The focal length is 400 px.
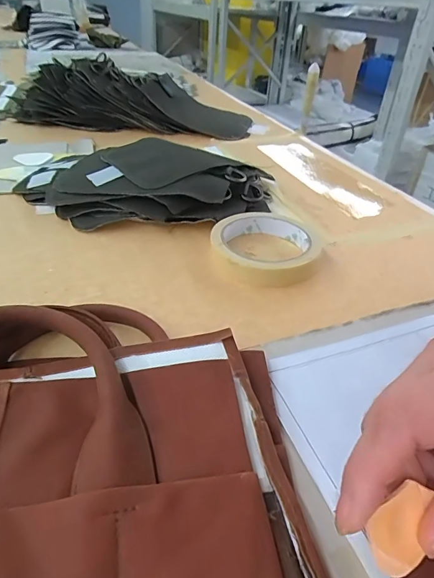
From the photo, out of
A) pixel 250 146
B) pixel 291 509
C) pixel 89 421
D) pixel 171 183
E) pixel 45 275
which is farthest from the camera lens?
pixel 250 146

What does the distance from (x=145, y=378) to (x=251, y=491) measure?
0.258 feet

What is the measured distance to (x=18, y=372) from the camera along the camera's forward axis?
0.221 m

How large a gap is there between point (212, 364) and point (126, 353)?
50 millimetres

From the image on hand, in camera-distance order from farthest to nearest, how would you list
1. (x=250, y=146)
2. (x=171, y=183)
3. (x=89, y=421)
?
(x=250, y=146), (x=171, y=183), (x=89, y=421)

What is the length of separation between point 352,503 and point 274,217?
289mm

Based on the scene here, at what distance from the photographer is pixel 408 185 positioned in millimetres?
1771

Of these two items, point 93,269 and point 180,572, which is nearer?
point 180,572

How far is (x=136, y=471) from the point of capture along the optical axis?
0.577ft

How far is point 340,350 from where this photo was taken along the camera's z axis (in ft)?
0.907

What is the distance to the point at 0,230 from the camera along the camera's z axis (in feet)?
1.262

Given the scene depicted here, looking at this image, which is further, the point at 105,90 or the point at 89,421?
the point at 105,90

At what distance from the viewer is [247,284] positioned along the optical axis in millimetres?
336

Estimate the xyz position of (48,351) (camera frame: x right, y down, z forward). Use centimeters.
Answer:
(-10.9, 4.0, 26.3)

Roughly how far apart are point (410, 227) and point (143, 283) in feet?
0.928

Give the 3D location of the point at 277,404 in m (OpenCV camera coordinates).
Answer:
(0.035, 0.067, 0.239)

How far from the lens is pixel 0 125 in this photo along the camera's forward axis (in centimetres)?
65.5

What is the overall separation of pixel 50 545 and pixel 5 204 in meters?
0.368

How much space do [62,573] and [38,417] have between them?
69 millimetres

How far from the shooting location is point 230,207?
404mm

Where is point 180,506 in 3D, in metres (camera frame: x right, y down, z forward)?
(-0.015, 0.089, 0.170)

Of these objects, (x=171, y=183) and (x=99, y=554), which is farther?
(x=171, y=183)

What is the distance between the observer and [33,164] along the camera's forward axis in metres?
0.512
